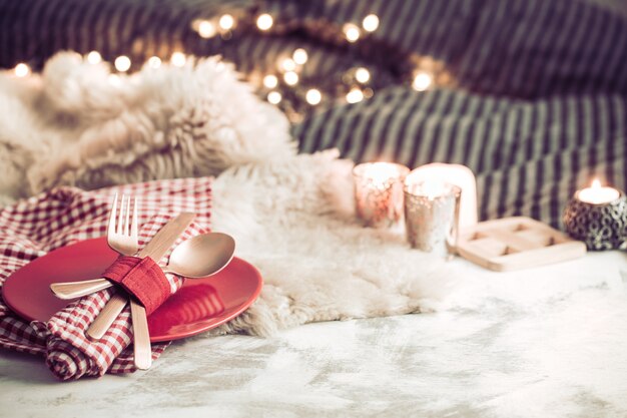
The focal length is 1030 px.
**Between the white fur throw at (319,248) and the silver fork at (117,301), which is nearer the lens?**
The silver fork is the nearer one.

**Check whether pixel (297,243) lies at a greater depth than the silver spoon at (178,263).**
yes

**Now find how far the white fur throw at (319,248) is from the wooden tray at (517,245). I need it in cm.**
Around 21.7 cm, point to point.

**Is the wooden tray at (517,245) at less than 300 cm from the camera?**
yes

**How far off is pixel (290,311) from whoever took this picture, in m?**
That's 0.973 m.

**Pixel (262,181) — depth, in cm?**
121.7 cm from the camera.

